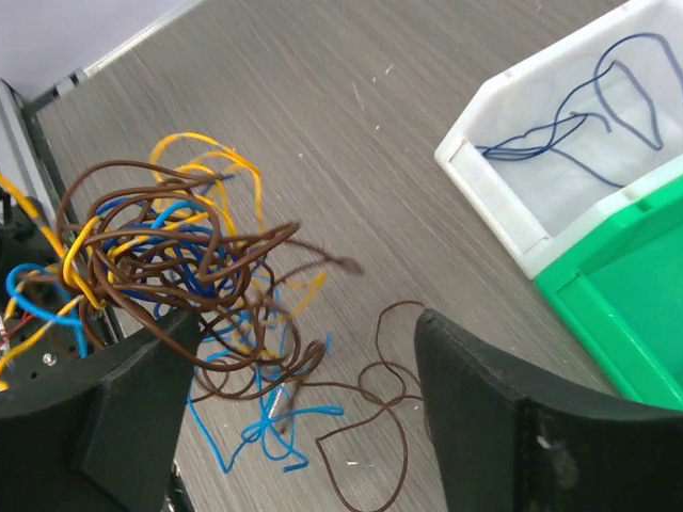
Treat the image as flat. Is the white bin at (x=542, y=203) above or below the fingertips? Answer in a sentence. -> The white bin at (x=542, y=203) appears above the fingertips in the image.
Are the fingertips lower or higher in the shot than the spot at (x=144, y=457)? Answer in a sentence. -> The fingertips are higher in the shot.
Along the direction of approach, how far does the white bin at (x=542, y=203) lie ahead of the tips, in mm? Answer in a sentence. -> Along where the gripper points, the separation between its tips and the white bin at (x=542, y=203) is 175 mm.
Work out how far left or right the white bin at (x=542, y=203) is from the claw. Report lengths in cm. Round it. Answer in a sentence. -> With respect to the gripper tips, the lateral displacement of the white bin at (x=542, y=203) is 18 cm to the right.
